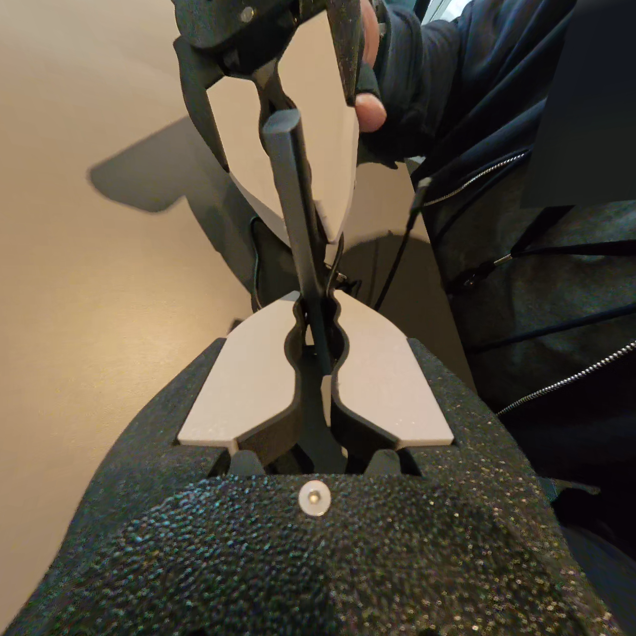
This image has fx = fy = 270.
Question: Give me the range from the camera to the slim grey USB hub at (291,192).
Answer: 8.1 cm

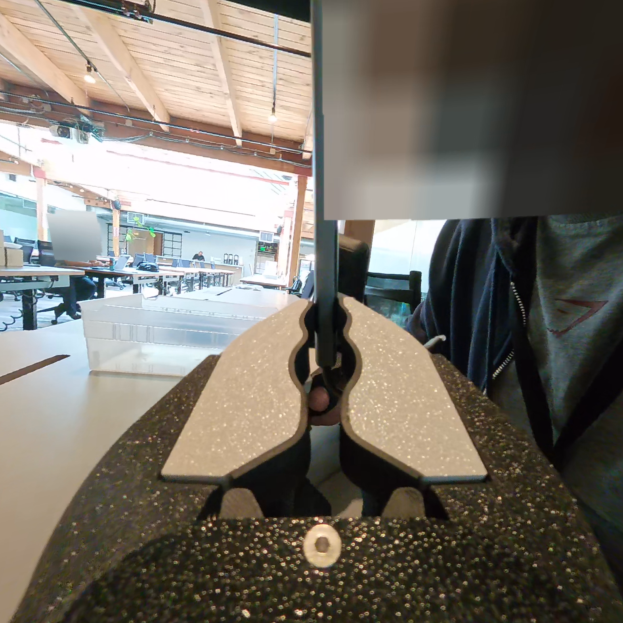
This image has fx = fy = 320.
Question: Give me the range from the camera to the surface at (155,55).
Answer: 429.3 cm

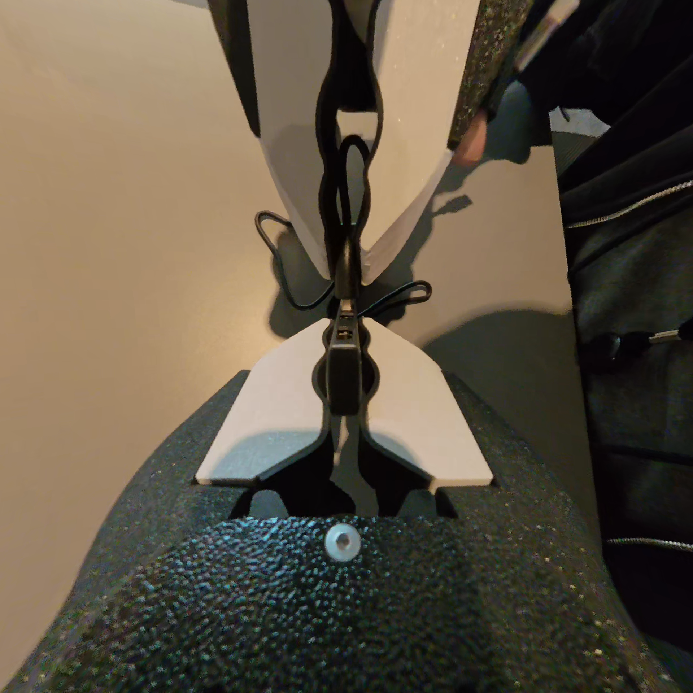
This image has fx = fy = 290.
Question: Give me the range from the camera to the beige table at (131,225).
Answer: 19.9 cm

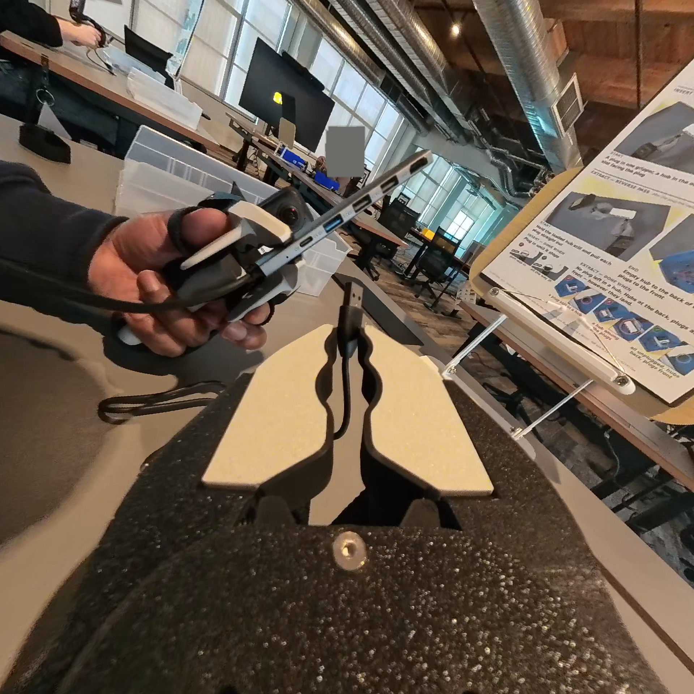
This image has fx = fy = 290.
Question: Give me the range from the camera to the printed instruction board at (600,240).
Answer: 39.9 cm

